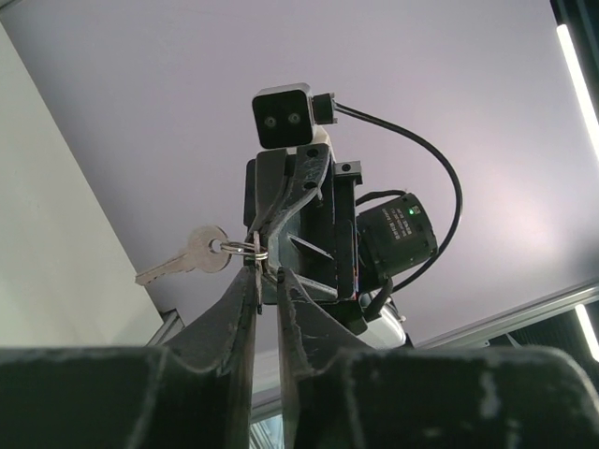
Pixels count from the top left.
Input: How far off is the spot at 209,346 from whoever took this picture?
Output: Relative to the camera, the spot at 209,346 sits at a depth of 7.5 centimetres.
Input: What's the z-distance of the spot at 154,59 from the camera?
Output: The distance between the lens and the spot at 154,59 is 78.9 centimetres.
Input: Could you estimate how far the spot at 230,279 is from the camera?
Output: The camera sees the spot at 230,279 at a depth of 88.9 centimetres.
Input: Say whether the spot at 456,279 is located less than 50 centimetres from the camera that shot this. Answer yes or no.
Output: no
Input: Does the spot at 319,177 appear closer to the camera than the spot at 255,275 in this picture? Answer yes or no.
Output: no
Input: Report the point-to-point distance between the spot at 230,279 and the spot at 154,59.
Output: The vector from the spot at 230,279 to the spot at 154,59 has a length of 48.6 centimetres.
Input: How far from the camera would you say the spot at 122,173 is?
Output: The distance between the lens and the spot at 122,173 is 83.5 centimetres.
